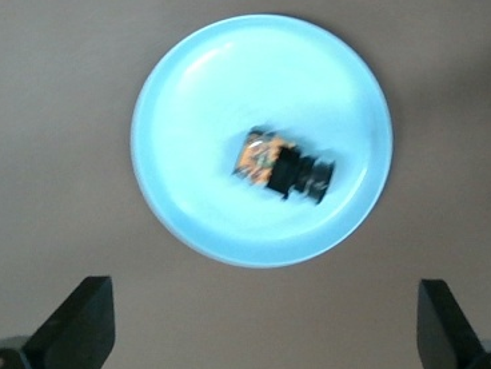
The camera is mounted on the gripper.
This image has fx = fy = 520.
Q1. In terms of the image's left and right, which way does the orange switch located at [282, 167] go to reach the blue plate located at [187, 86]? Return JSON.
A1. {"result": "left"}

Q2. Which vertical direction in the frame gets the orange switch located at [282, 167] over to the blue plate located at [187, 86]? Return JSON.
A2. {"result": "up"}

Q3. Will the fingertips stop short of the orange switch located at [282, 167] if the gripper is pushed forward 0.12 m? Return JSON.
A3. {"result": true}

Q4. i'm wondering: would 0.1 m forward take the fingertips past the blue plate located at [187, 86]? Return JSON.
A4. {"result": false}

